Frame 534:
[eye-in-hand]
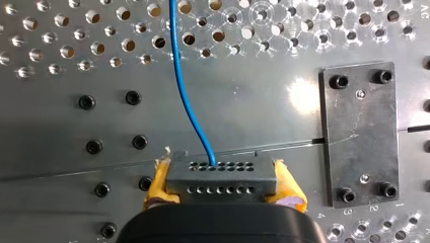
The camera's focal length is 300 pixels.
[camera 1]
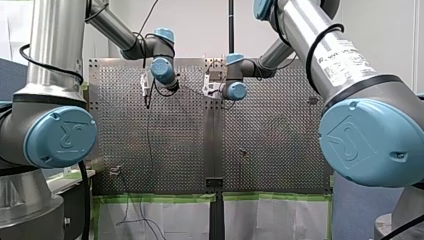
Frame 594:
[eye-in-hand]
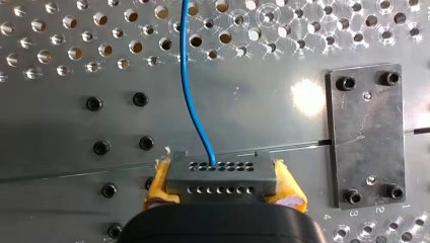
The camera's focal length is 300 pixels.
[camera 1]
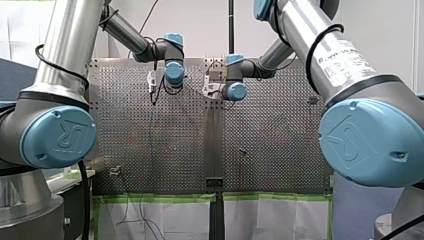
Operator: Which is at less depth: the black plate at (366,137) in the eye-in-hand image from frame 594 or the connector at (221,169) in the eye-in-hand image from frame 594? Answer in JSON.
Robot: {"value": "connector"}
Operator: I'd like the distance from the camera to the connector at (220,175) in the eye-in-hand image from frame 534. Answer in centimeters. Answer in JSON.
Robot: {"value_cm": 11.3}
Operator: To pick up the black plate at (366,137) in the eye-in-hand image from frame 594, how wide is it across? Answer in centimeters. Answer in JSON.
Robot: {"value_cm": 5.1}
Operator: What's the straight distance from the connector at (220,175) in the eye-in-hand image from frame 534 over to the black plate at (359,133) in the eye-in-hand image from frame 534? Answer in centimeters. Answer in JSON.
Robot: {"value_cm": 14.1}
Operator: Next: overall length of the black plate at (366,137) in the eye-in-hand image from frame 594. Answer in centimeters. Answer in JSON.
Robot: {"value_cm": 9.8}
